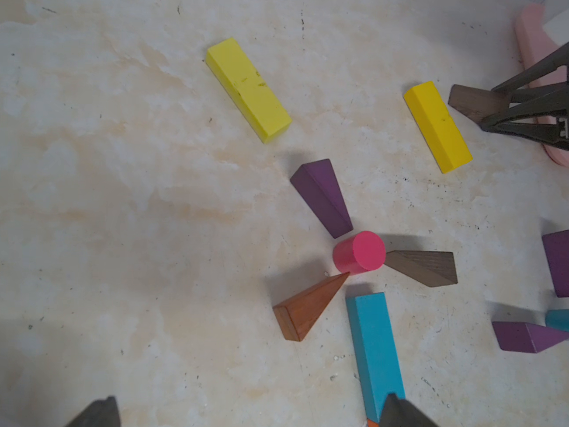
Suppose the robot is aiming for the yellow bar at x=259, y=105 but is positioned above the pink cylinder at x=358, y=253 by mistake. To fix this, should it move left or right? Left
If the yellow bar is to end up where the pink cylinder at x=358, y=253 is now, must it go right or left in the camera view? Right
